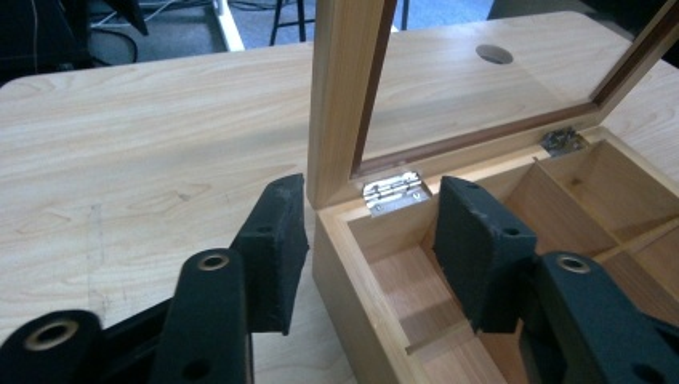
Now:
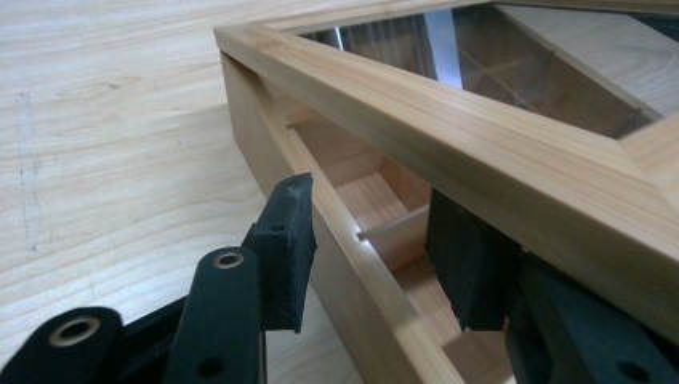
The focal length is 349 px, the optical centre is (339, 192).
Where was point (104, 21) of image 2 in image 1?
[175, 110]
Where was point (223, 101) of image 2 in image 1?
hidden
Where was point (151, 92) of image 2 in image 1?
[222, 205]
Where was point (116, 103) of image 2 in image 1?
[186, 220]
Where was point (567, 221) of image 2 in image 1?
on the gripper
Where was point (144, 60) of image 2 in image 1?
[215, 161]
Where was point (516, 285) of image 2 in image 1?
on the gripper
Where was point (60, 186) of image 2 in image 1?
hidden
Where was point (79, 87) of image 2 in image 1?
[149, 197]
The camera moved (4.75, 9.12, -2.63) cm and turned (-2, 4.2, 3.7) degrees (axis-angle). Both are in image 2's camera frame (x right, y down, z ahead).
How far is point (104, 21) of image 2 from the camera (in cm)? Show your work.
Match in image 1: (175, 110)
Lens distortion: small
Without the rotation = (175, 110) rotated by (2, -4.2, -3.7) degrees = (135, 106)
Shift in y = 106 − 21 = 85 px
Pixels from centre = 106 − 192 = -86 px
Depth = (focal length × move down − pixels from centre × move ahead) ÷ shift = (349 × 9.12 − (-86) × (-2.63)) ÷ 85 = (3182.88 − 226.18) ÷ 85 = 2956.7 ÷ 85 = 34.8 cm
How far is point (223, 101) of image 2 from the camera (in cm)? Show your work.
Match in image 1: hidden, so can't triangulate
Estimated depth ≈ 28.9 cm
